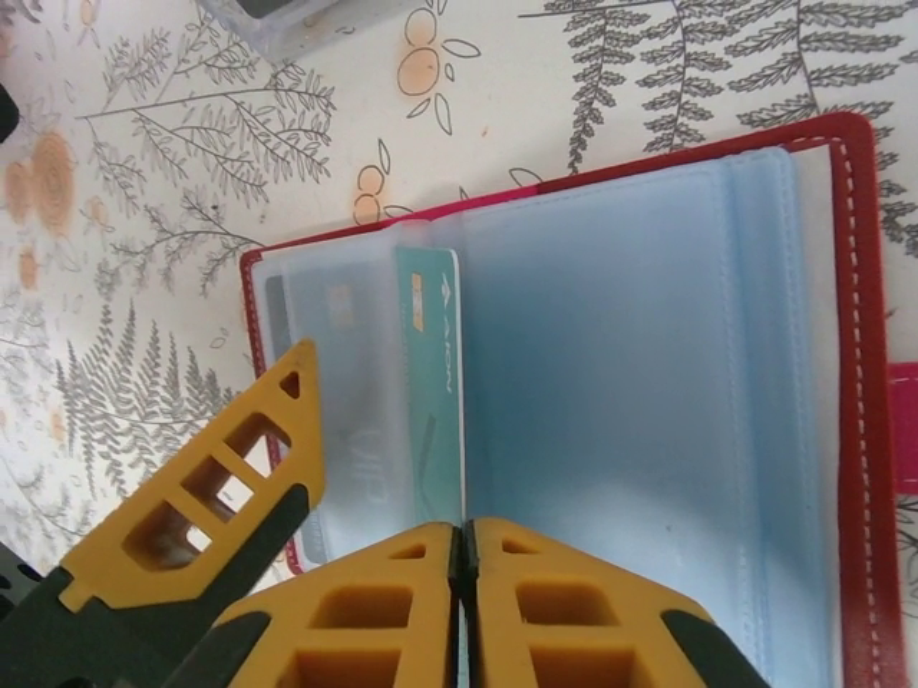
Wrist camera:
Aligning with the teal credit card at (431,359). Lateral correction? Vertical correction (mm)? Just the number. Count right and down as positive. [-7, -16]
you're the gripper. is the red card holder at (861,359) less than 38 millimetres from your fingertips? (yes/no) no
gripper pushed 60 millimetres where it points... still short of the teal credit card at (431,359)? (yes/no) no
